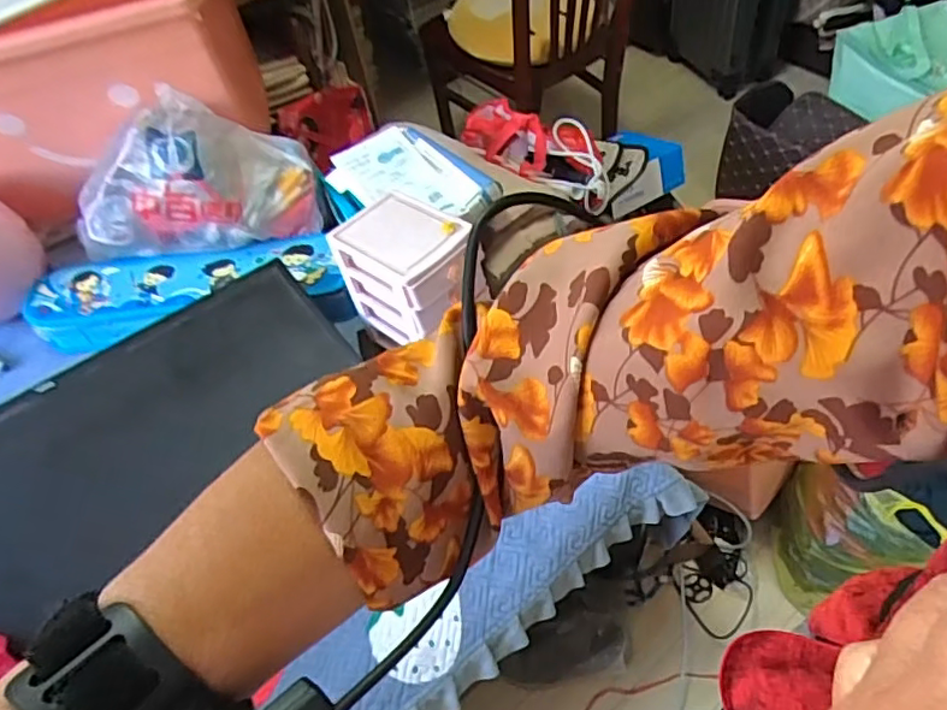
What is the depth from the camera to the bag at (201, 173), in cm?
109.5
